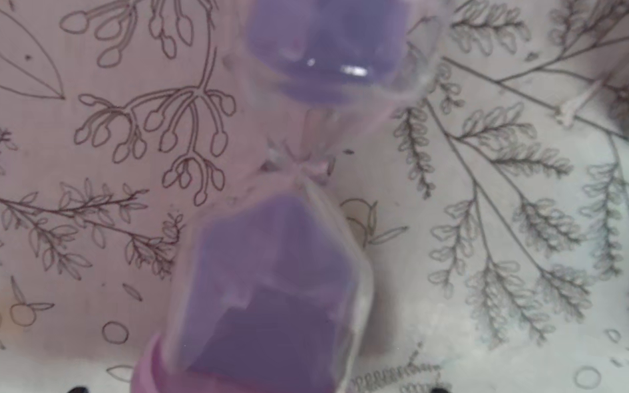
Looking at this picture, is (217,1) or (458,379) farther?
(458,379)

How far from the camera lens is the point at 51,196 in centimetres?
9.5

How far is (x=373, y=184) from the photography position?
0.102 m

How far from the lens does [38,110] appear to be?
0.090 m

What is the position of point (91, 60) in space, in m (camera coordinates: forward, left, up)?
(0.088, 0.048, 0.027)

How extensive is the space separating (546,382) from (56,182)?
0.409 ft

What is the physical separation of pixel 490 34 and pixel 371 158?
3.4 cm

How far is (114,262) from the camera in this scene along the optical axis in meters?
0.101

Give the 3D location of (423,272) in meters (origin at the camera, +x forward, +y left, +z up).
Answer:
(0.109, -0.024, -0.016)

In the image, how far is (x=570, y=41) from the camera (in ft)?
0.318

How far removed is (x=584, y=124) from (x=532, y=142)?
1.1 centimetres

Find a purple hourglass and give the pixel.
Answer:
(331, 16)

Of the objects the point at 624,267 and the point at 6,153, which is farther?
the point at 624,267

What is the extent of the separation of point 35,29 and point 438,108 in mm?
87

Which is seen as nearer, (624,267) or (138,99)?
(138,99)

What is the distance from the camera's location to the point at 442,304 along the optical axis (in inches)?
4.40

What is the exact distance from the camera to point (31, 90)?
8.8 centimetres

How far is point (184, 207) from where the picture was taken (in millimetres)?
99
